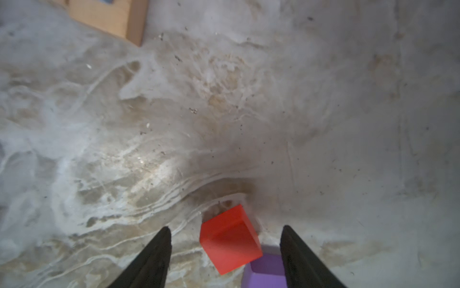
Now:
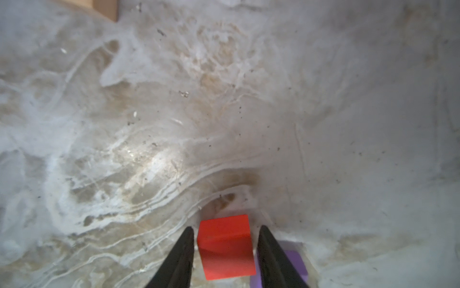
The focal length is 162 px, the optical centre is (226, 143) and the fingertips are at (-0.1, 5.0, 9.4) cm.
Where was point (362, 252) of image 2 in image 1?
[341, 257]
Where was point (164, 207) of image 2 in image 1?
[166, 211]
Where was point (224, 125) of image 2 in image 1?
[227, 139]
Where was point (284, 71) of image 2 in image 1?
[279, 97]
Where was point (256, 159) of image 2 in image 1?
[252, 170]
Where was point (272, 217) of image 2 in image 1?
[264, 223]
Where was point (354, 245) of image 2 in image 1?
[335, 251]
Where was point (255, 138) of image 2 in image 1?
[253, 152]
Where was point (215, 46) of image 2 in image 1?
[223, 73]
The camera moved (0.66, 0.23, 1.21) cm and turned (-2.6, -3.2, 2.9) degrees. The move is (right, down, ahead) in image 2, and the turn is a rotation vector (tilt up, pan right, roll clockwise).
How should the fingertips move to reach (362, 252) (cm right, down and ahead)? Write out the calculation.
In image 1: (341, 257)
Lens distortion: small
Corrected for the turn = (341, 257) rotated by (2.6, 3.2, -2.9) degrees = (357, 245)
Parallax in y = 245 - 252 = -7 px, too small to triangulate
Depth by eye ≈ 11.0 cm
Right of the camera ≈ 9.3 cm
Down from the camera ≈ 6.9 cm
From the fingertips = (right, down, depth) - fingertips = (9.3, 6.9, 11.0) - (-0.1, 5.0, 9.4) = (9.4, 1.9, 1.6) cm
If I closed now, would that point be between the fingertips? no
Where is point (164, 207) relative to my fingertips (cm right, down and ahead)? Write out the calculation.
In image 1: (166, 211)
Lens distortion: small
Corrected for the turn = (166, 211) rotated by (2.6, 3.2, -2.9) degrees = (180, 204)
Parallax in x = 180 - 164 = 16 px
Pixels from centre = 180 - 226 = -46 px
Depth = (focal length * move right - pixels from centre * move ahead) / parallax = (162 * 0.66 - (-46) * 1.21) / 16 = (106.92 - (-55.66)) / 16 = 162.58 / 16 = 10.2 cm
Right of the camera ≈ -3.9 cm
Down from the camera ≈ 3.8 cm
From the fingertips = (right, down, depth) - fingertips = (-3.9, 3.8, 10.2) - (-0.1, 5.0, 9.4) = (-3.8, -1.2, 0.8) cm
If I closed now, would that point be between the fingertips? maybe
